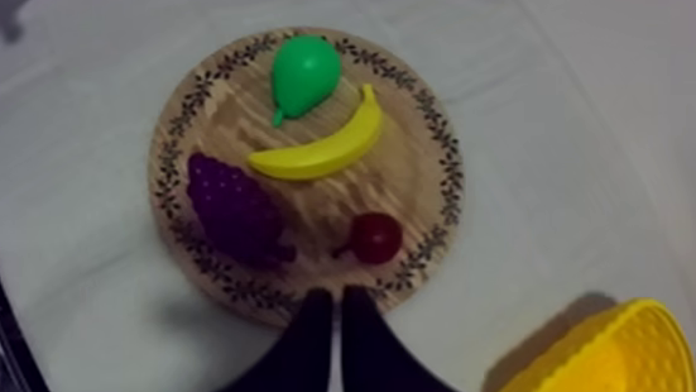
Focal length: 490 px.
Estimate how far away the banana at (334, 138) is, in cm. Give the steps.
Physical size ≈ 12.1 cm
Edge pixels: (272, 176), (380, 111)
Size in the image = √((380 − 272)² + (176 − 111)²) = 126 px
Depth = focal length × physical size / size in the image = 490 × 12.1 / 126 = 47.1 cm
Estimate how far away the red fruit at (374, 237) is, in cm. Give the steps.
Physical size ≈ 4.8 cm
Edge pixels: (349, 233), (402, 243)
Size in the image = √((402 − 349)² + (243 − 233)²) = 54 px
Depth = focal length × physical size / size in the image = 490 × 4.8 / 54 = 43.6 cm
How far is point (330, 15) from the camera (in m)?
0.513
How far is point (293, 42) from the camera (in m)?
0.437
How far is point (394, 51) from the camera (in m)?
0.521
